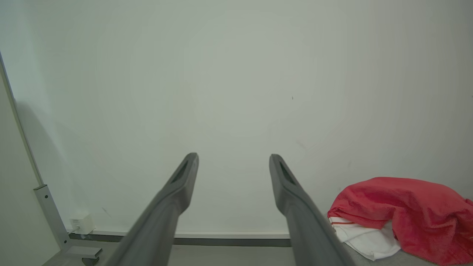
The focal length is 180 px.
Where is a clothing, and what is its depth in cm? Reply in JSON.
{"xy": [399, 206], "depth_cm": 28.9}
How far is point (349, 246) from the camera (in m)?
0.326
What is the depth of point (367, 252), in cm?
29.4
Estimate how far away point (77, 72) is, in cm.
67.7
